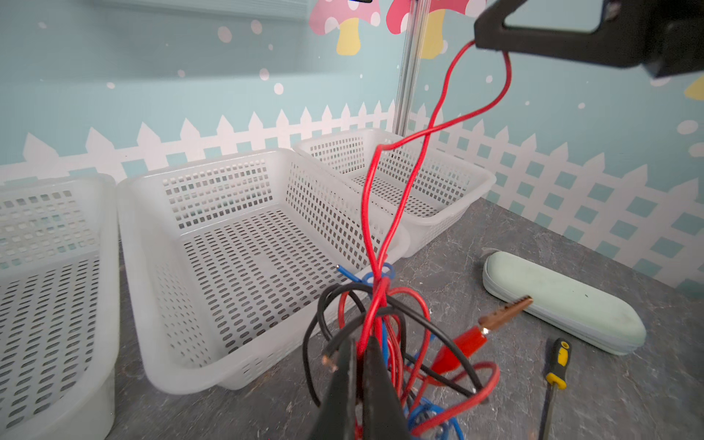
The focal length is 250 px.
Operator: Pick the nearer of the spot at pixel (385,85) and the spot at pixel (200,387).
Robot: spot at pixel (200,387)
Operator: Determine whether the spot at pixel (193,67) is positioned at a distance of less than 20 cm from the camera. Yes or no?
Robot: No
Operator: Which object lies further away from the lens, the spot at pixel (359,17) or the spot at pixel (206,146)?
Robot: spot at pixel (359,17)
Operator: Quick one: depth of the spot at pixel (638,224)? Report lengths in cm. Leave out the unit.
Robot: 46.1
